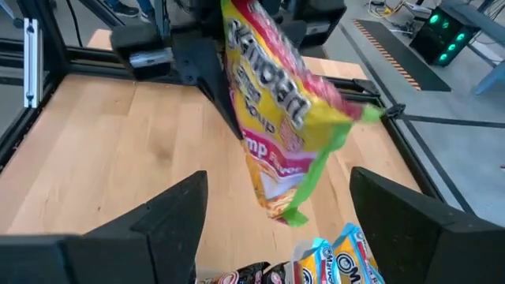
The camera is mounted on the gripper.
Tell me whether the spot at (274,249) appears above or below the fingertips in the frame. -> In the frame, the spot at (274,249) is below the fingertips.
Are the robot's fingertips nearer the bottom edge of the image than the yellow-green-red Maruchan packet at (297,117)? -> Yes.
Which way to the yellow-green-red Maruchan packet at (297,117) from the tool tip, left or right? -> Confirmed: right.
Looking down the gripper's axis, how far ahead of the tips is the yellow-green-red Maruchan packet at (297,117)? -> Something like 2.6 cm.
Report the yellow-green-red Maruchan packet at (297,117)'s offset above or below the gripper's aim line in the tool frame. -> 2.2 cm up in the wrist view.
